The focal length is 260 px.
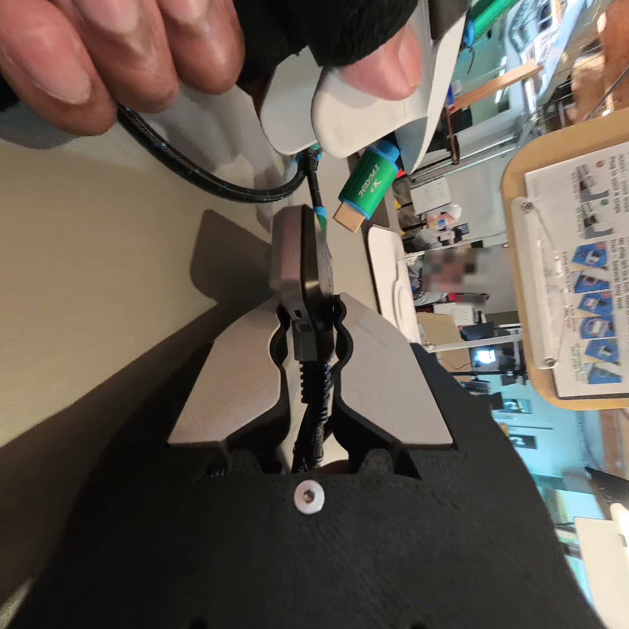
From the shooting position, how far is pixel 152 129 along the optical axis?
0.104 meters

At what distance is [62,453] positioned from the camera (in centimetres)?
7.4

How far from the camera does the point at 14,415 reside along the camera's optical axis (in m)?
0.067

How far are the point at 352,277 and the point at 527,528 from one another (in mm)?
223

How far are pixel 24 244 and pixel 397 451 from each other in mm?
113

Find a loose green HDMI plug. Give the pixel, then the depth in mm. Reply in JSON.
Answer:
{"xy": [366, 190], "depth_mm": 128}

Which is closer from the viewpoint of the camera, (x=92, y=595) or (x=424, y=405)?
(x=92, y=595)

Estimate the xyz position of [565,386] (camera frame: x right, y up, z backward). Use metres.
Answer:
(0.317, -0.091, -0.334)

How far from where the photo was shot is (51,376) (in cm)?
7.4

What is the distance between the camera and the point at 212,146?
0.133m

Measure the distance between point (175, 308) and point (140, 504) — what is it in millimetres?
71

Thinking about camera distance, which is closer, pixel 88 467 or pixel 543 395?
pixel 88 467

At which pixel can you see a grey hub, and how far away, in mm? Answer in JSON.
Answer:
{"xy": [296, 258], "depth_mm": 96}

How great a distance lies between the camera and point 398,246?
1.377ft

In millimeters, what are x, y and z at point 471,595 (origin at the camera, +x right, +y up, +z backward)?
(23, -41, -39)

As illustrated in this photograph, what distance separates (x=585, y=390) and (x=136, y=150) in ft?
1.608

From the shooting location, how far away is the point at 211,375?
8.1cm

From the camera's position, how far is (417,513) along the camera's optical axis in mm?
48

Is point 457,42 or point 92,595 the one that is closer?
point 92,595
